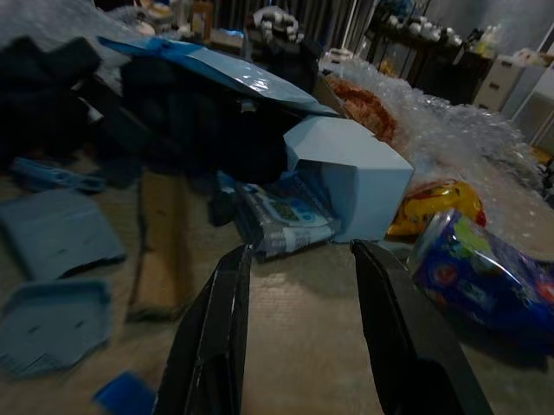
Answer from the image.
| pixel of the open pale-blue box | <351, 177> |
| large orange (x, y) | not in view |
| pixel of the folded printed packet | <286, 220> |
